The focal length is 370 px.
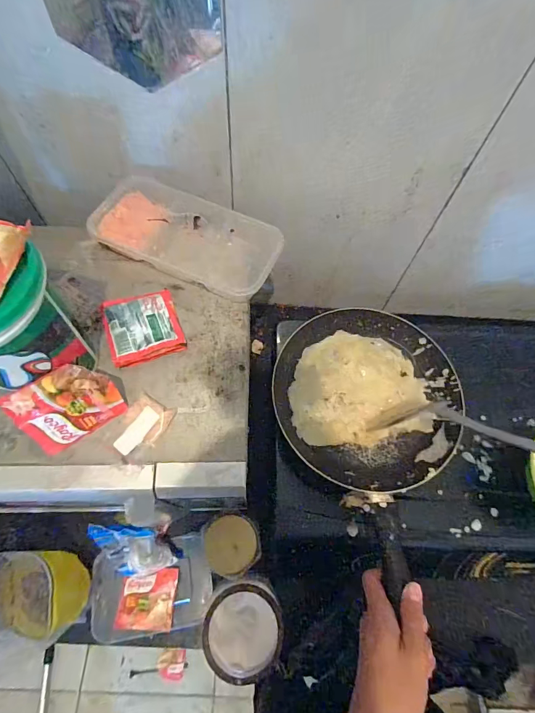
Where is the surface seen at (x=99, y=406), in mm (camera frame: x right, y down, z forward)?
(-162, 48, 361)

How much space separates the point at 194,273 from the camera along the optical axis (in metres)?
0.45

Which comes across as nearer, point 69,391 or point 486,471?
point 69,391

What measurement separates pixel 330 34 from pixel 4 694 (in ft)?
5.69

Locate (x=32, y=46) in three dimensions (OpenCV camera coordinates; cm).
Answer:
(-23.3, -30.9, 37.2)

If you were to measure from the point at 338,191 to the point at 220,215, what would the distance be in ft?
0.59

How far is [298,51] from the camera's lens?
379 mm

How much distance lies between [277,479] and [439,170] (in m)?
0.46

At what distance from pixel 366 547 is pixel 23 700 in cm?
129.7

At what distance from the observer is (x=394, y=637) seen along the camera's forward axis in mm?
357

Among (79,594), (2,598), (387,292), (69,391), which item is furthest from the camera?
(387,292)

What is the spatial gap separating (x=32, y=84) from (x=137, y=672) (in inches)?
58.07

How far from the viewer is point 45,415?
33.7 cm

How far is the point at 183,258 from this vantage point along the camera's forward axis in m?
0.45

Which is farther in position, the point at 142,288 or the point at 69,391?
the point at 142,288

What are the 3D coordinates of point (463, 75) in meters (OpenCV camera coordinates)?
(0.199, -0.286, 0.380)

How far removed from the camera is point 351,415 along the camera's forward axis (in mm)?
518

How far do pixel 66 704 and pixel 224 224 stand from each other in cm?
145.9

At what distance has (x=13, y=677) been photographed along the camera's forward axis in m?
1.12

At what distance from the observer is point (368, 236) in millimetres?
589

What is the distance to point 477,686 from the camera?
1.721 feet

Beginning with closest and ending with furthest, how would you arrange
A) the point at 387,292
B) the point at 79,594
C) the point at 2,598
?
the point at 2,598 < the point at 79,594 < the point at 387,292
